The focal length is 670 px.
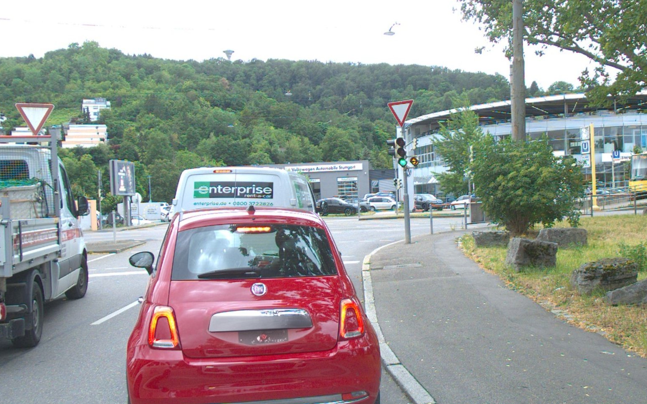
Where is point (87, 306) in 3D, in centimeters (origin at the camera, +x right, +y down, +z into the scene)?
(-355, 151, 1034)

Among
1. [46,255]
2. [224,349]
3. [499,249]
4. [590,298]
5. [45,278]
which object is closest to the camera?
[224,349]

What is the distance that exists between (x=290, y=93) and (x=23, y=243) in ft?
137

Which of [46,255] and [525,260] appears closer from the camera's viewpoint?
[46,255]

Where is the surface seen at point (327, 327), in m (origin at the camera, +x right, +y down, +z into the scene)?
(0.02, 0.73, 4.11)

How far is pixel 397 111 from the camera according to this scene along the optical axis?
19758 mm

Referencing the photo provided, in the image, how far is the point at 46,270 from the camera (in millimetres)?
8604

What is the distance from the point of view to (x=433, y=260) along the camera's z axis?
13.8 meters

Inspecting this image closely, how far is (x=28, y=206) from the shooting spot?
26.7 ft

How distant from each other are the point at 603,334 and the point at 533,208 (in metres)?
11.1

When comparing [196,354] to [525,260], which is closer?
[196,354]

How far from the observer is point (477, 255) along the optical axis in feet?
47.3

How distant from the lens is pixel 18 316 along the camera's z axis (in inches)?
275

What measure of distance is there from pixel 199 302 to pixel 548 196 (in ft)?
48.3

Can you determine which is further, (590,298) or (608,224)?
(608,224)

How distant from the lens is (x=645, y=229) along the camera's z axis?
1859 centimetres

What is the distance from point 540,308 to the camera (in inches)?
328

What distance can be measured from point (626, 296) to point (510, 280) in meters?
2.64

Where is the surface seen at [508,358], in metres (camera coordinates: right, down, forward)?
(1.70, 1.37, 6.07)

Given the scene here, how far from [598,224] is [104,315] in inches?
640

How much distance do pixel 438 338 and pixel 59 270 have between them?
5122 millimetres

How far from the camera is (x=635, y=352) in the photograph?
604 cm

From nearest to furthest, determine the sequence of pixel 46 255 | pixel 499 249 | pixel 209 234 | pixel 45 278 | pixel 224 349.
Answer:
pixel 224 349 < pixel 209 234 < pixel 46 255 < pixel 45 278 < pixel 499 249
